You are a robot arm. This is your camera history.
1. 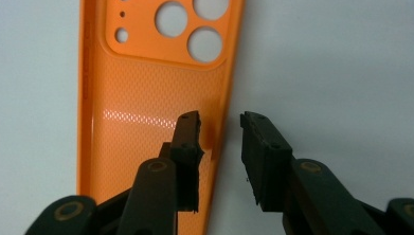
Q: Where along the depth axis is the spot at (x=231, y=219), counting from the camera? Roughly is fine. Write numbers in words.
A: twelve centimetres
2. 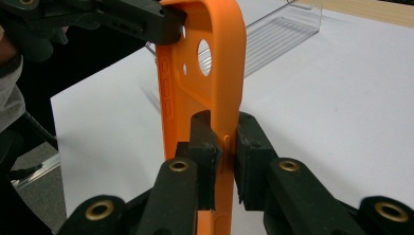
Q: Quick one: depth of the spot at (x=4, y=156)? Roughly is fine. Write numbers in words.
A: thirty-five centimetres
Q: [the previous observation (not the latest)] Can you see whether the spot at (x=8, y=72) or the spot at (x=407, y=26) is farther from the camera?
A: the spot at (x=8, y=72)
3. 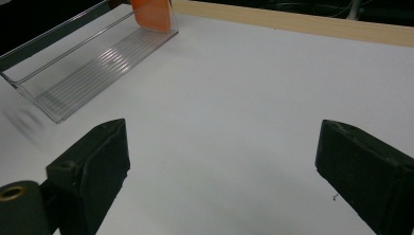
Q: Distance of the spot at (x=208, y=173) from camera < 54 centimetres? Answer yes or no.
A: yes
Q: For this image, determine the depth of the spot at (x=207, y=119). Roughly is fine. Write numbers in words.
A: twenty-six centimetres
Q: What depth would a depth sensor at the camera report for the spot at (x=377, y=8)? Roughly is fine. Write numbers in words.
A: one hundred fifty centimetres
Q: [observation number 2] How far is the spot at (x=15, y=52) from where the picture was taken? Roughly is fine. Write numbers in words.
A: seventeen centimetres
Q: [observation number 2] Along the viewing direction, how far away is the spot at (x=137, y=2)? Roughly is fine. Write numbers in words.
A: eleven centimetres
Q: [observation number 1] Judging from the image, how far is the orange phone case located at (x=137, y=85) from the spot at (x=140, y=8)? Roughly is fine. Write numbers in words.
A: four centimetres
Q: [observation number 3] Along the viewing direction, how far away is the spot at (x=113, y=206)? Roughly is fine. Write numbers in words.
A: twenty-one centimetres
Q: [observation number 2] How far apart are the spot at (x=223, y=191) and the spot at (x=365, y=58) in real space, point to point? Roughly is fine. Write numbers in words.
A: thirty-one centimetres
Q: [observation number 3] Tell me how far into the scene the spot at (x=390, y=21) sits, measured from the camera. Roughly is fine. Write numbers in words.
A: one hundred thirty-eight centimetres
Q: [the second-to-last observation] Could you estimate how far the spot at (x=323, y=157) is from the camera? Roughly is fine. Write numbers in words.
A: twenty-three centimetres
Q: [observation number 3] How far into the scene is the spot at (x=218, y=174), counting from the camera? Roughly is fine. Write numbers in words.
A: twenty-one centimetres
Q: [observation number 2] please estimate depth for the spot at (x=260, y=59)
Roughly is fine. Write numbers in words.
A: thirty-six centimetres
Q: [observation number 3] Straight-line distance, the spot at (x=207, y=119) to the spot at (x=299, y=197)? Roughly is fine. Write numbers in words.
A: twelve centimetres
